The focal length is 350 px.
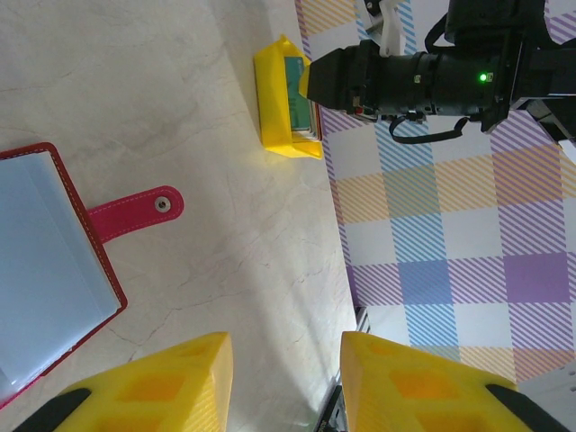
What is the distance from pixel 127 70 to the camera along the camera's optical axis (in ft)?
0.791

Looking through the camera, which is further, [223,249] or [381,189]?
[381,189]

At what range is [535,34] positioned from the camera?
10.13 inches

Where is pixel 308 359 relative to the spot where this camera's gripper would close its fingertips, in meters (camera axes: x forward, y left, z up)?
(0.354, -0.031, -0.145)

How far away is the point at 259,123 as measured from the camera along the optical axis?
15.81 inches

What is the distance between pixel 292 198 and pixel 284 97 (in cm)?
13.1

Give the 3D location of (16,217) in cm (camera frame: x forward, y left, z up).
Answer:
(16.1, 12.3, 0.0)

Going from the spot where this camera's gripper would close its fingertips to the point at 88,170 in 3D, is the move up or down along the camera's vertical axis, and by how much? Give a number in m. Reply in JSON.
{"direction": "up", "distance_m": 0.063}

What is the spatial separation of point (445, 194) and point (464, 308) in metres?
0.214

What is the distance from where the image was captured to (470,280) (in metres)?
0.628

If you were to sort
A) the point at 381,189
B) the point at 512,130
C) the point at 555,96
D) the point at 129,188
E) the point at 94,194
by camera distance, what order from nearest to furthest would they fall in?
1. the point at 94,194
2. the point at 129,188
3. the point at 555,96
4. the point at 512,130
5. the point at 381,189

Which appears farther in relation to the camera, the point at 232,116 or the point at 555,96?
the point at 232,116

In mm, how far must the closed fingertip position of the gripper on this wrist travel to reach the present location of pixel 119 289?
154

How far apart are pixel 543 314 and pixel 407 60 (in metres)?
0.532

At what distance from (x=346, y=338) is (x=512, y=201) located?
1.991 feet

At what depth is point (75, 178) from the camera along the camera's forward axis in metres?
0.199

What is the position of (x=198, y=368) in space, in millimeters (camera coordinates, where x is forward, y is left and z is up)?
(70, 17, -30)

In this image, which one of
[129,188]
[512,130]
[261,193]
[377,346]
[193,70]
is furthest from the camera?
[512,130]

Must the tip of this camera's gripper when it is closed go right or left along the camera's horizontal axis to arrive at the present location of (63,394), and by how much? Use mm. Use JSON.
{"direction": "left", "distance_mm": 40}

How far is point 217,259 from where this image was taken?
0.307 metres

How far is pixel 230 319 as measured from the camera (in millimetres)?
313

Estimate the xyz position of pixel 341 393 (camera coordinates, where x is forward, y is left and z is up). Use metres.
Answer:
(0.508, -0.085, -0.255)

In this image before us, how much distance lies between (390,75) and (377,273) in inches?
17.88

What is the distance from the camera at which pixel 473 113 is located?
0.957 feet

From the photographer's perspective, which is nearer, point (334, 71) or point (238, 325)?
point (238, 325)

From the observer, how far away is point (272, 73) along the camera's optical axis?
1.261 feet

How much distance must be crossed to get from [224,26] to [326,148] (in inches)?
13.88
